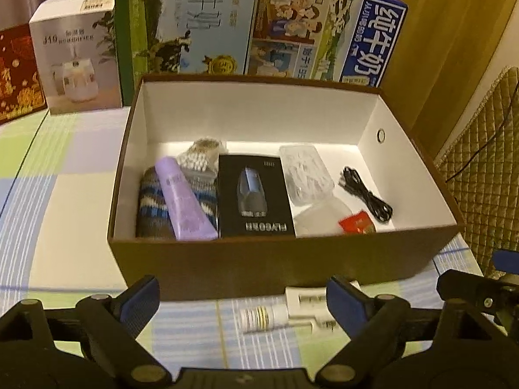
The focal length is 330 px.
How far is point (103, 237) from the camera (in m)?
0.357
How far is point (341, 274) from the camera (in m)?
0.316
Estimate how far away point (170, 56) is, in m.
0.455
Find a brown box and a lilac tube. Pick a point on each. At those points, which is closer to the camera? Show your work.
Brown box: at (257, 115), depth ≈ 44.5 cm
Lilac tube: at (190, 223), depth ≈ 34.9 cm
Compare the depths: 34.9 < 44.5
Answer: lilac tube
